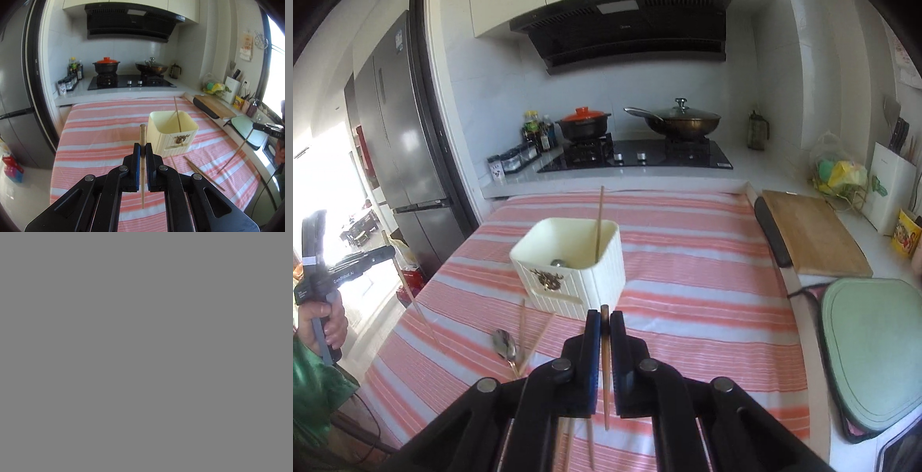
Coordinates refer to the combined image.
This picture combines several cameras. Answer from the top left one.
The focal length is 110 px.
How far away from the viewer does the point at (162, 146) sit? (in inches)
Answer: 13.4 inches
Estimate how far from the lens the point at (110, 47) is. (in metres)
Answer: 0.968 metres
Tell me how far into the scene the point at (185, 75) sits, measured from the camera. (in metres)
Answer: 1.124 metres
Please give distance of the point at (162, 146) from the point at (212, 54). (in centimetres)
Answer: 108.8 centimetres
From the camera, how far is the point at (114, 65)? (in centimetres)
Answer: 82.6 centimetres
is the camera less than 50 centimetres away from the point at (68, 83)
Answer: nope
